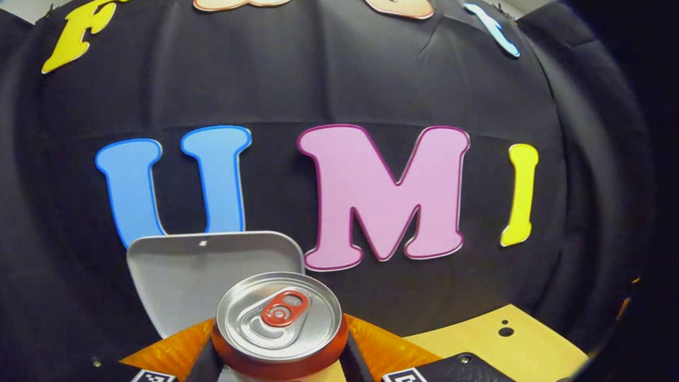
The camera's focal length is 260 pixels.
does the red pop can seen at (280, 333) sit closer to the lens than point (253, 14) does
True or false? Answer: True.
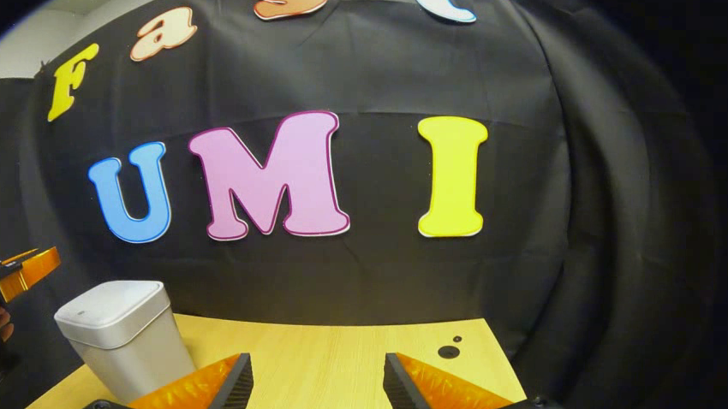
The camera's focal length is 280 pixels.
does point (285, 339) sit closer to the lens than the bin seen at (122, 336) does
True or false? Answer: False.
